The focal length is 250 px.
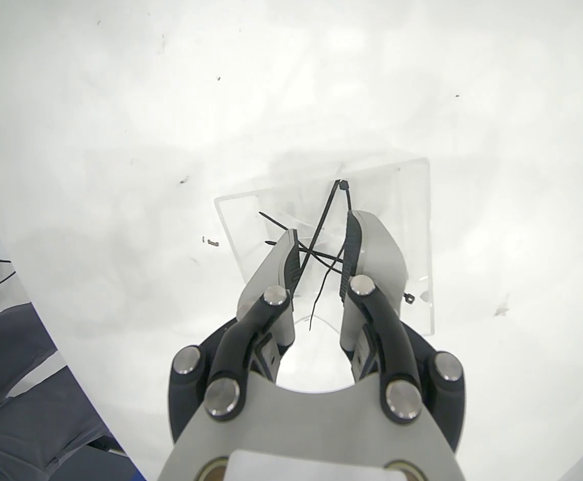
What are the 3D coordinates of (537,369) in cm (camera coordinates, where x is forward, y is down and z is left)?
(16.6, 10.1, -19.1)

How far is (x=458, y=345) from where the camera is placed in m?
0.168

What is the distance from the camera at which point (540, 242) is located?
0.416 feet

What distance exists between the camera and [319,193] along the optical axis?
0.138 m

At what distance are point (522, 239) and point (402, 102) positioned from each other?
10.6 cm

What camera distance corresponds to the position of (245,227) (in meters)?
0.156

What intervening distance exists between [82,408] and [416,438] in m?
0.857

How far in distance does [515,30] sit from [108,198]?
0.245 meters

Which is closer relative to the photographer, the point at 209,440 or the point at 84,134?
the point at 209,440

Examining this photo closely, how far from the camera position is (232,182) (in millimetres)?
145

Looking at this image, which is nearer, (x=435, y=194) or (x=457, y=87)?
(x=457, y=87)

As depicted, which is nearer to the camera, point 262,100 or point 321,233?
point 262,100

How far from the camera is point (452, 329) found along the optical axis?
0.533 ft

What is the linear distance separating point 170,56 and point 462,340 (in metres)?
0.255

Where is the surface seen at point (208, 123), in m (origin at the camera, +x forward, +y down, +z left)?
(0.133, -0.065, 0.045)

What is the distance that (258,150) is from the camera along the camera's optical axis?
13.4 centimetres

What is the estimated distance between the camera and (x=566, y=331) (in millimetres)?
148
